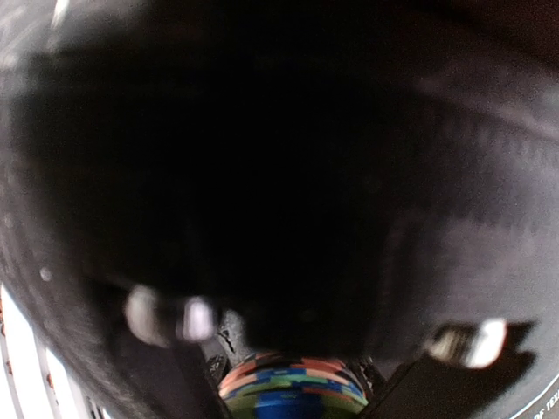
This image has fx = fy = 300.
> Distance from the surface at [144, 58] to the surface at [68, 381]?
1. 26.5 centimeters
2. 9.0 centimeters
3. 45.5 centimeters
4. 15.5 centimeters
4
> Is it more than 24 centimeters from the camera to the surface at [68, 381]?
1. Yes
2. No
2
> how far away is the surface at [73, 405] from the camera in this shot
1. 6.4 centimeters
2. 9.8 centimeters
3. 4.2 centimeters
2
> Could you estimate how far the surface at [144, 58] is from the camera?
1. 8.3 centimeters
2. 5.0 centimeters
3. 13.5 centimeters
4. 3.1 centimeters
4
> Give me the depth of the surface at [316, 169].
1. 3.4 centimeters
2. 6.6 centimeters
1
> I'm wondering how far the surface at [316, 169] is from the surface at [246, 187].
0.9 centimeters
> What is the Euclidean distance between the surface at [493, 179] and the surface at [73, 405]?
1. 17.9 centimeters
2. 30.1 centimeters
1
